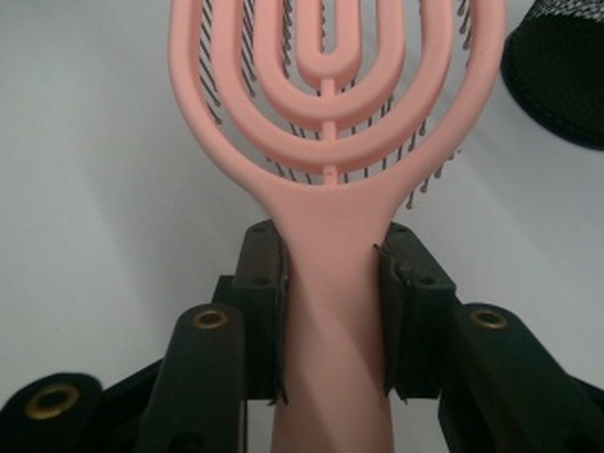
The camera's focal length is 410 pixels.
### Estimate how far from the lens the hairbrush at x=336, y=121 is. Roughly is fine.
About 8 centimeters.

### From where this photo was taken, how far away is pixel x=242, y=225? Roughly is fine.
It's 15 centimeters away.

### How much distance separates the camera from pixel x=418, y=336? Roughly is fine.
Pixel x=418, y=336 sits about 7 centimeters away.

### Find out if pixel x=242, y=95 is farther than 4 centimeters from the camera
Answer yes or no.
Yes.

